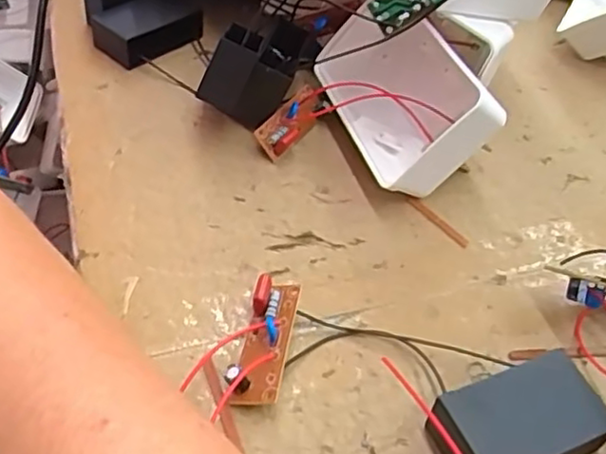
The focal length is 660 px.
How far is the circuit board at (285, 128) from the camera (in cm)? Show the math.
Edge pixels: (258, 144), (318, 89)
Actual size ≈ 3.6 cm
Size in the image = √((318 − 258)² + (144 − 89)²) = 81 px
Distance = focal length × actual size / size in the image = 660 × 3.6 / 81 = 29.3 cm
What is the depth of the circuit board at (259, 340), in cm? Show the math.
Edge pixels: (279, 284), (252, 405)
Actual size ≈ 4.1 cm
Size in the image = √((279 − 252)² + (405 − 284)²) = 124 px
Distance = focal length × actual size / size in the image = 660 × 4.1 / 124 = 21.8 cm
